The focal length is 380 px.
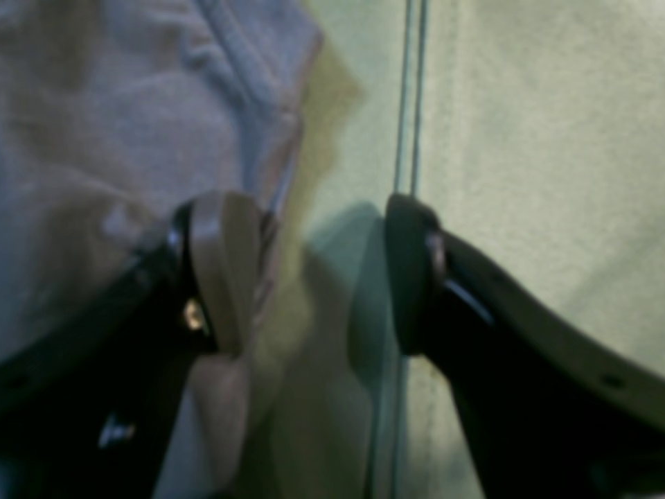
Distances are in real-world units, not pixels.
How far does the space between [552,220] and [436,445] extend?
76 millimetres

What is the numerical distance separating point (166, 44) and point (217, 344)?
0.287 ft

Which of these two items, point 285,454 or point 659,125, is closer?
point 285,454

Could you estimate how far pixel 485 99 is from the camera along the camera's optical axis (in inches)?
4.79

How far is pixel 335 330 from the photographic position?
10.3cm

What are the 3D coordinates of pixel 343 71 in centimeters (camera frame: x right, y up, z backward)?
(0.3, 5.6, -12.0)

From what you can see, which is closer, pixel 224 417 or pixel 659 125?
pixel 224 417

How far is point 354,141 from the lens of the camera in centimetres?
11.9

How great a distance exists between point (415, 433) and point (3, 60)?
0.510 feet

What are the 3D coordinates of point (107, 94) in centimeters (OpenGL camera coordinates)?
(-6.7, 4.6, -11.0)

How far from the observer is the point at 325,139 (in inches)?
4.57

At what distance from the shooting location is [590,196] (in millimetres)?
122

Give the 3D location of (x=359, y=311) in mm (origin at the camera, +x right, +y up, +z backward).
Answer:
(7, -17, -105)

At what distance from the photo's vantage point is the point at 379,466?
0.101m

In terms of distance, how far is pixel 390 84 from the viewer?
12.1cm

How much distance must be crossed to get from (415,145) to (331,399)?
7.9 centimetres

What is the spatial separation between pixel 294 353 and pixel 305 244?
31 millimetres

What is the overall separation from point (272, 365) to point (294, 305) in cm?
1.7

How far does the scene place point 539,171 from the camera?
12.1cm

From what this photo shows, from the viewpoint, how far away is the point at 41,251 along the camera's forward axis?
9.9 cm

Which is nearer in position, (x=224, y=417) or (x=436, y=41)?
(x=224, y=417)
